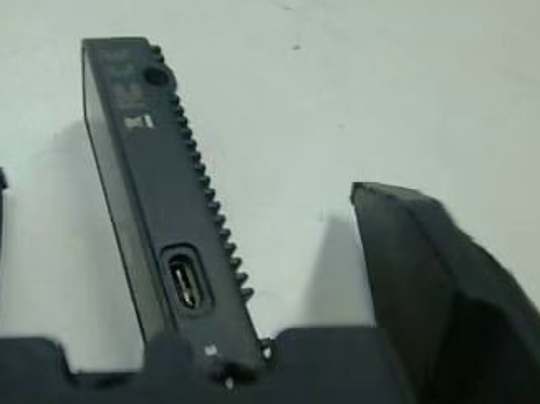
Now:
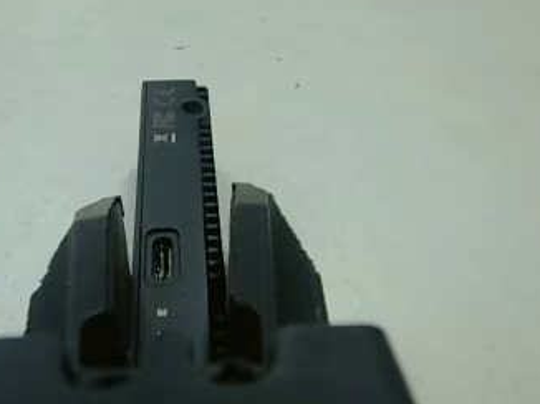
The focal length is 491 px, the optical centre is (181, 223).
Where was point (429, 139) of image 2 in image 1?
[421, 127]
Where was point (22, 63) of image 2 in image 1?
out of view
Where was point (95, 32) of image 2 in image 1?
out of view
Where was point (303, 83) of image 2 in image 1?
[304, 27]
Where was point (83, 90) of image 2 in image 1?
out of view
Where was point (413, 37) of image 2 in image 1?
out of view
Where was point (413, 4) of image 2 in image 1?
out of view
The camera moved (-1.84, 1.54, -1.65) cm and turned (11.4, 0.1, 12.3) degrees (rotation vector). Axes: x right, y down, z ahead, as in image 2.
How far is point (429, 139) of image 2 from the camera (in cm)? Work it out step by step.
Same point in image 1: (421, 127)
Lens distortion: small
Corrected for the turn = (421, 127) rotated by (-11.4, -0.1, -12.3) degrees = (398, 178)
Parallax in y = 178 - 139 = 39 px
Pixels from centre = 178 - 223 = -45 px
Depth = (focal length * move down - pixels from centre * move ahead) / parallax = (491 * 1.54 - (-45) * (-1.65)) / 39 = (756.14 - 74.25) / 39 = 681.89 / 39 = 17.5 cm
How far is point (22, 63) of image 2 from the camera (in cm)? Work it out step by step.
Same point in image 1: out of view, so can't triangulate
Estimated depth ≈ 19.9 cm
